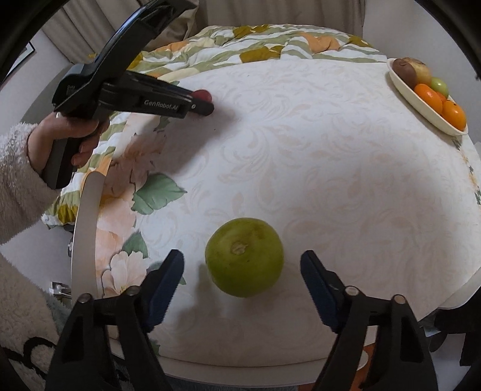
Set the gripper width for the large green fruit near (244, 253): how wide is it? -> 4.7 centimeters.
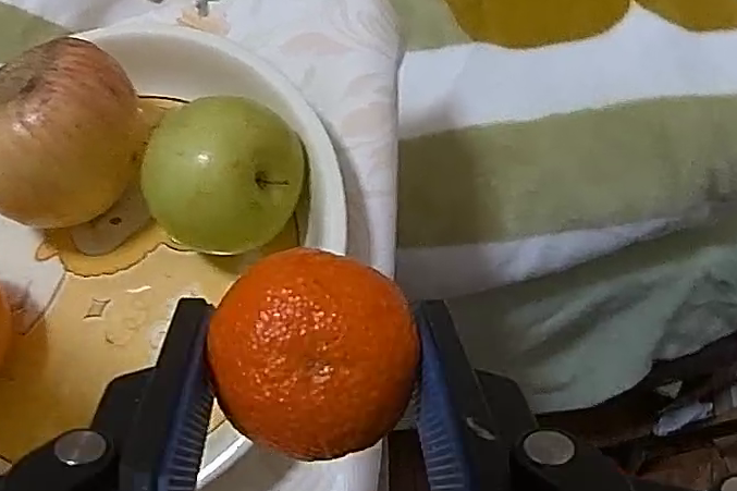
Set the gripper width for the green fruit near (224, 169): how wide is it? -> 5.5 centimeters.
